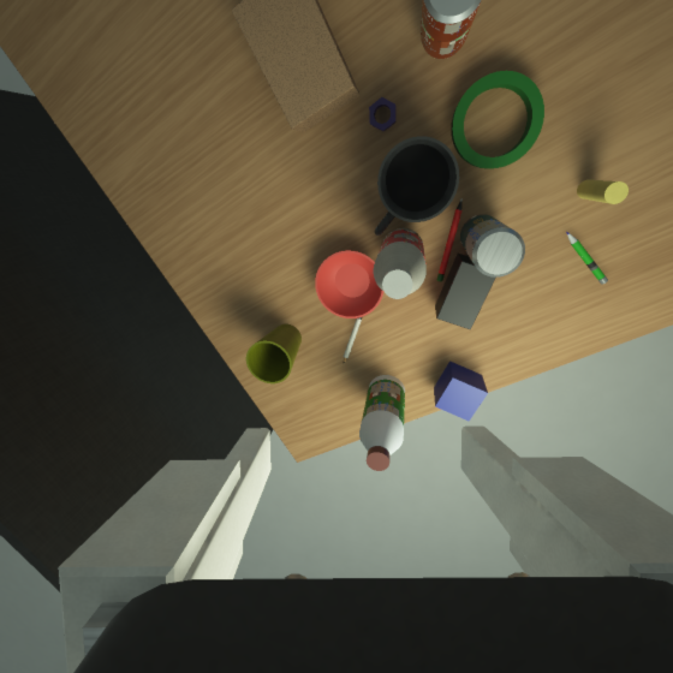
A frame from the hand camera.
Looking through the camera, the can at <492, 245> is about 411 mm away.
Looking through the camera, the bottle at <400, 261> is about 409 mm away.
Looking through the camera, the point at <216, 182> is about 571 mm away.
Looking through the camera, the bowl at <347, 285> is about 592 mm away.
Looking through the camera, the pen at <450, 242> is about 536 mm away.
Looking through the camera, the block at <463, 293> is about 515 mm away.
